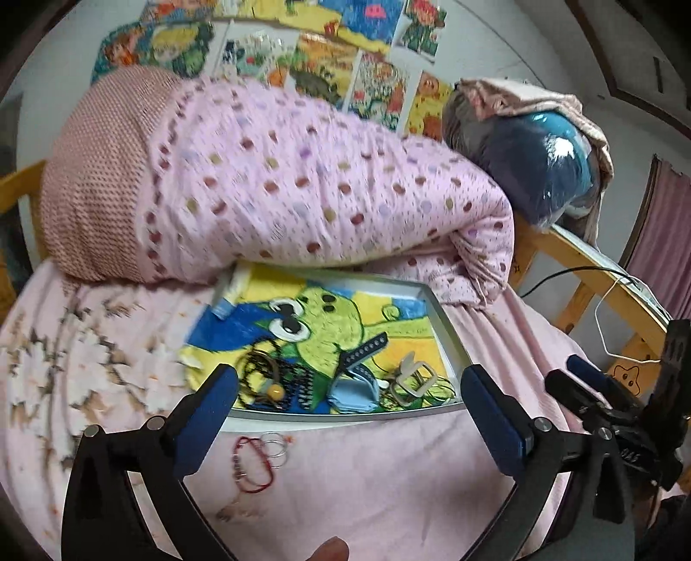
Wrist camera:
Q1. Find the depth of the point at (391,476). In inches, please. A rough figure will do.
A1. The camera is 9 in from the point at (391,476).

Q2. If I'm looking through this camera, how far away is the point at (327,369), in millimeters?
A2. Maybe 323 mm.

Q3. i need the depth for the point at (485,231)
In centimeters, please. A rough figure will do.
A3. The depth is 45 cm.

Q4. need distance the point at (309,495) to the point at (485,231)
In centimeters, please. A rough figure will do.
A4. Around 50 cm, point to point.

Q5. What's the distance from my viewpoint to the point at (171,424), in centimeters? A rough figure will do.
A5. Maybe 6 cm.

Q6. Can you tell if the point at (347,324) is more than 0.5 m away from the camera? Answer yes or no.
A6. No.

